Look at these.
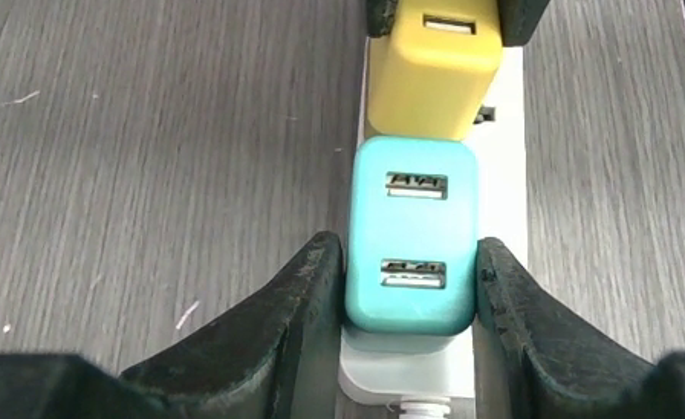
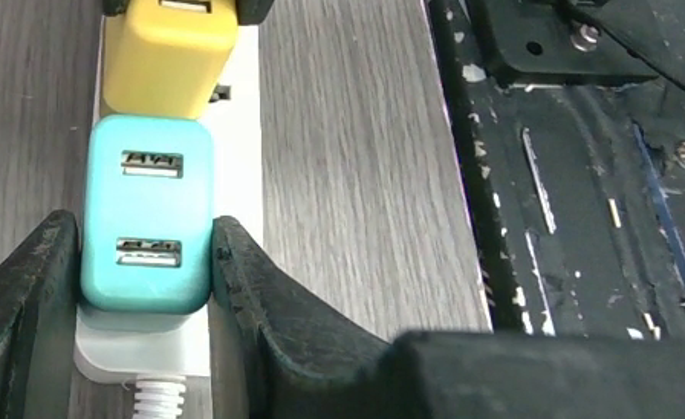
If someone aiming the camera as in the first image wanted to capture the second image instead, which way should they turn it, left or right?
right
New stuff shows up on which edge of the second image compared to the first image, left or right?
right
